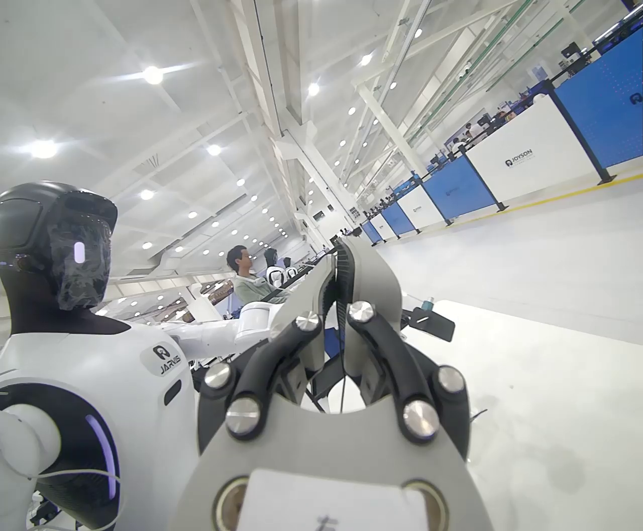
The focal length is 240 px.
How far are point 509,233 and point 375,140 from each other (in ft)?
14.977

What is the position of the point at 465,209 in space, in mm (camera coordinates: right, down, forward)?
(2569, -856, 4478)

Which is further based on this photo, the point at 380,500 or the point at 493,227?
the point at 493,227

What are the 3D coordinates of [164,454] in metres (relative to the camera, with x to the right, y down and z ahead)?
(-0.281, 0.338, 0.371)

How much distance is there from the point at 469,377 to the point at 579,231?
2400 mm

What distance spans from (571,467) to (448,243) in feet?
13.940

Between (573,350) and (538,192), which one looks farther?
(538,192)

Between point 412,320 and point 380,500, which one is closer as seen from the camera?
point 380,500

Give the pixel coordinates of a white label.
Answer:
(325,495)

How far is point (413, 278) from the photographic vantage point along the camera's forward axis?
3.782 meters

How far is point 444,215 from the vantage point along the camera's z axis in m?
4.996

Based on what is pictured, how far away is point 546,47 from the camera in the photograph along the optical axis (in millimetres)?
3377

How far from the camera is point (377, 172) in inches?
249.46

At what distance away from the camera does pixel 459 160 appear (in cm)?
386.9

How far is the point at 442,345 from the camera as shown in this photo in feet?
2.469

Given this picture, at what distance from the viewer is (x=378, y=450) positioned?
0.053 metres

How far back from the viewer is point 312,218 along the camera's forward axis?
21.546 ft

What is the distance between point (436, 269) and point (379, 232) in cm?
339.3
